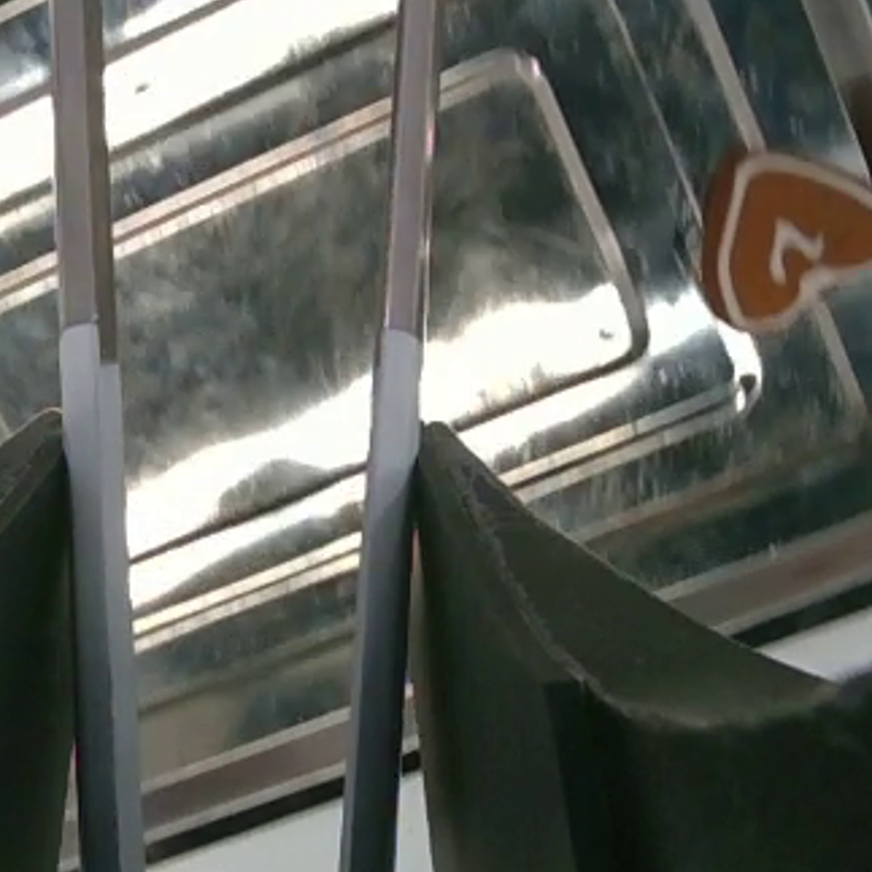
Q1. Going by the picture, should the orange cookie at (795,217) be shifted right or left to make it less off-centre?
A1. left

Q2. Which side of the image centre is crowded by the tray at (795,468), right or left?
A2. right

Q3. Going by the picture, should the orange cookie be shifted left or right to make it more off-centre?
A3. right

